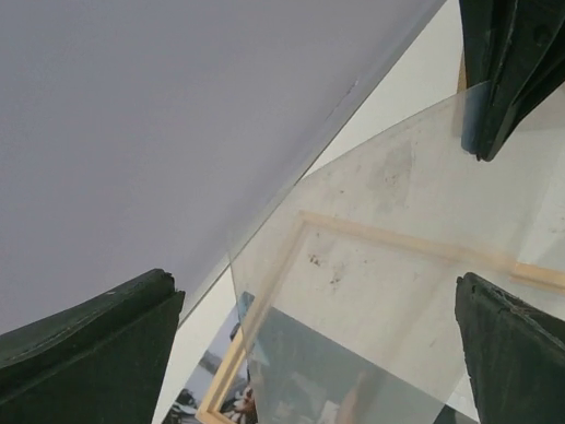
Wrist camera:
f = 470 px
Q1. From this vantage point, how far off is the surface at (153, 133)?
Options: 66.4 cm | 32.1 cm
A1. 66.4 cm

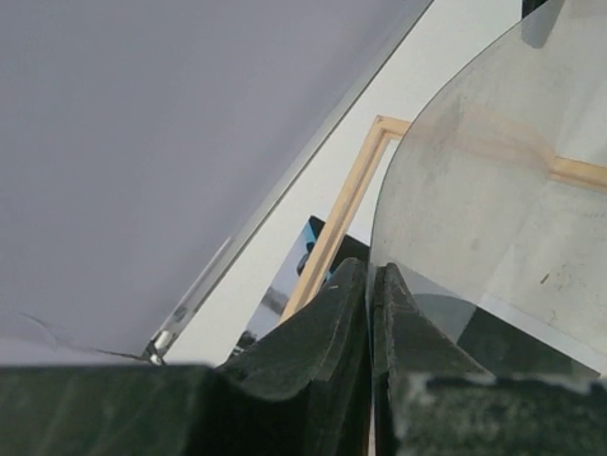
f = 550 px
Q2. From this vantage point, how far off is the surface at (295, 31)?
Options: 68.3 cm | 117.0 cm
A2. 68.3 cm

